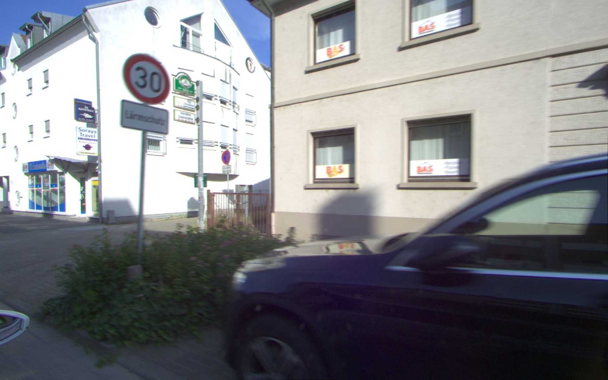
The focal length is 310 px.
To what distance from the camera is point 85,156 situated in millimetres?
15439

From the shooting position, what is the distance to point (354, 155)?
28.1ft

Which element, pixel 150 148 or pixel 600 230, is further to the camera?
pixel 150 148

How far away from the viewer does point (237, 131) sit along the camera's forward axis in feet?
70.5

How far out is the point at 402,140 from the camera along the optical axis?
7333mm

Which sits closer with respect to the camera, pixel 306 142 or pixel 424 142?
pixel 424 142

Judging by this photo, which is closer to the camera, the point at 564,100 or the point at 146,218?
the point at 564,100

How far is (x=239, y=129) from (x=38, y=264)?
16189mm

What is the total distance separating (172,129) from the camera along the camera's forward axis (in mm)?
4380

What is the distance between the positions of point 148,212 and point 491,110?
51.8 feet

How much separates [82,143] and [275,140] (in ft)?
33.4

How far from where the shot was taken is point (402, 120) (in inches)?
289

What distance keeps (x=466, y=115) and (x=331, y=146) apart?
11.5ft

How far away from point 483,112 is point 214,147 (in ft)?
51.7

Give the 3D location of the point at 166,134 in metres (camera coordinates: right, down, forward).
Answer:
(-1.81, -0.77, 4.09)

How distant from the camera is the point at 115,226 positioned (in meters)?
13.5

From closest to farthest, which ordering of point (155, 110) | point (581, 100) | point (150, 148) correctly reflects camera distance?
1. point (155, 110)
2. point (581, 100)
3. point (150, 148)

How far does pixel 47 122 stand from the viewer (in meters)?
18.1

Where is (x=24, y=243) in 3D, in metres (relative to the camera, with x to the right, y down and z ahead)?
(-8.49, 1.38, 9.43)

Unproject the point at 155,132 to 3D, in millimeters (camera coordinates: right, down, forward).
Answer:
(-1903, -778, 3973)

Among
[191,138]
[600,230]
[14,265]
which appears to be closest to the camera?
[600,230]

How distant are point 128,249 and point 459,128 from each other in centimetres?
863

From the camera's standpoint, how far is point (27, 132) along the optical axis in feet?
64.4
